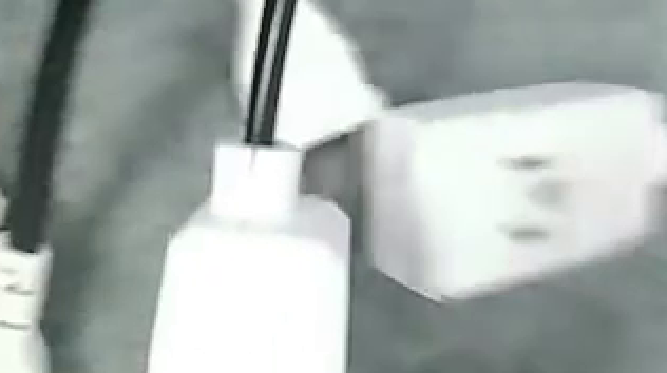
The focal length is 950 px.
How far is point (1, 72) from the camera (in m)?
0.152
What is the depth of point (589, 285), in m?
0.199
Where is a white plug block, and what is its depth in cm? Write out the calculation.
Position in the image: (505, 188)
Endpoints: (511, 90), (542, 275)
Size in pixels = √((542 - 511)² + (275 - 90)²) = 188 px
Actual size ≈ 3.2 cm
Distance = focal length × actual size / size in pixels = 950 × 3.2 / 188 = 16.2 cm
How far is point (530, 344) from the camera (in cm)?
20.1
